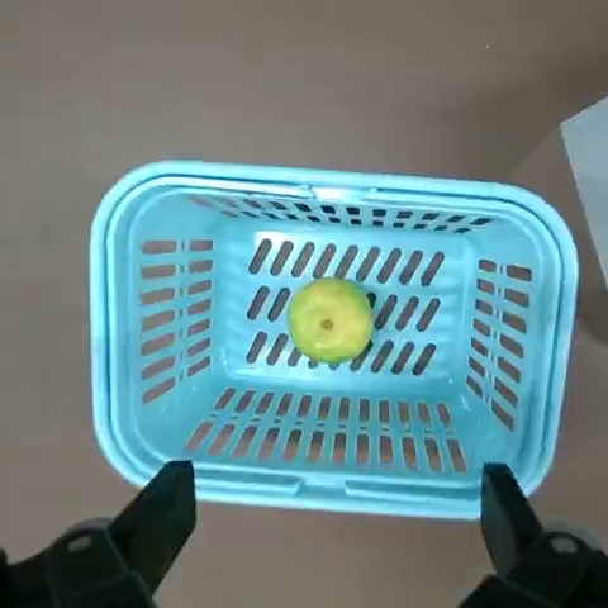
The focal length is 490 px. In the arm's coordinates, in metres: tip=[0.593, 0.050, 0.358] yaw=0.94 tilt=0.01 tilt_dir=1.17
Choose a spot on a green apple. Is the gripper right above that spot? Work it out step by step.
Green apple: at (329, 310)
Where the gripper would land: (359, 327)
Offset right in the image: about -0.027 m
Offset up in the image: about 0.015 m
Image right, in the arm's axes = (cos(yaw), sin(yaw)) = (cos(0.94), sin(0.94)) = (0.590, 0.808)
Image up, in the arm's axes = (-sin(yaw), cos(yaw)) = (-0.808, 0.590)
Move = offset right * image right + offset up * image up = -0.027 * (0.590, 0.808) + 0.015 * (-0.808, 0.590) = (-0.028, -0.013) m
New position = tip + move = (0.593, 0.050) + (-0.028, -0.013) = (0.565, 0.037) m
Length of the move = sqrt((-0.028)^2 + (-0.013)^2) = 0.031 m
Lined up (within 0.02 m)? 0.031 >= 0.02, so no
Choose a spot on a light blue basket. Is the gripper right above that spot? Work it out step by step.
Light blue basket: at (464, 265)
Where the gripper would land: (359, 327)
Offset right in the image: about 0.103 m
Offset up in the image: about 0.053 m
Image right, in the arm's axes = (cos(yaw), sin(yaw)) = (cos(0.94), sin(0.94)) = (0.590, 0.808)
Image up, in the arm's axes = (-sin(yaw), cos(yaw)) = (-0.808, 0.590)
Move = offset right * image right + offset up * image up = 0.103 * (0.590, 0.808) + 0.053 * (-0.808, 0.590) = (0.018, 0.114) m
New position = tip + move = (0.593, 0.050) + (0.018, 0.114) = (0.611, 0.164) m
Length of the move = sqrt(0.018^2 + 0.114^2) = 0.115 m
Lined up (within 0.02 m)? 0.115 >= 0.02, so no
